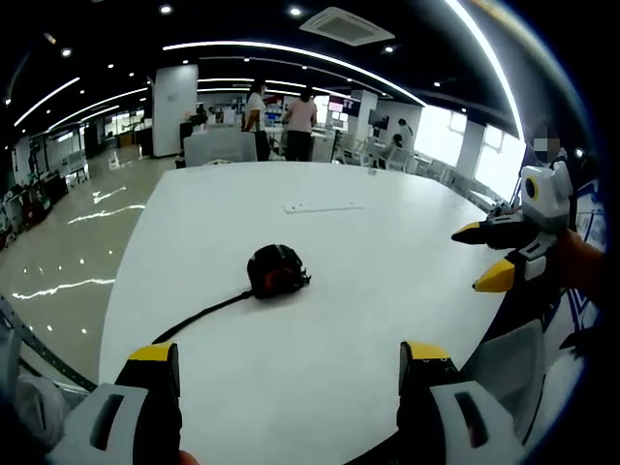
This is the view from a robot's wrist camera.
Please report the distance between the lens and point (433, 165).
4.22 meters
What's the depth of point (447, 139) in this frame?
4.11 meters
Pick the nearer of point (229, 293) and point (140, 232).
Point (229, 293)
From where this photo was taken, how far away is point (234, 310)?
0.30 meters
